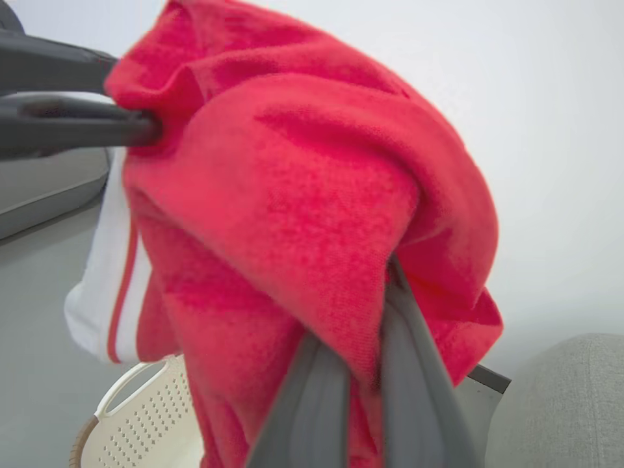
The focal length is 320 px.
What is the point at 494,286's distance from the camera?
1.626 ft

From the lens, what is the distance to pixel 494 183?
0.46 meters

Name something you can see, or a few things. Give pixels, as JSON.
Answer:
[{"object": "fabric", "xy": [298, 195]}]

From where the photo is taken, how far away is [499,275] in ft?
1.60

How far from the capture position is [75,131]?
0.11 metres
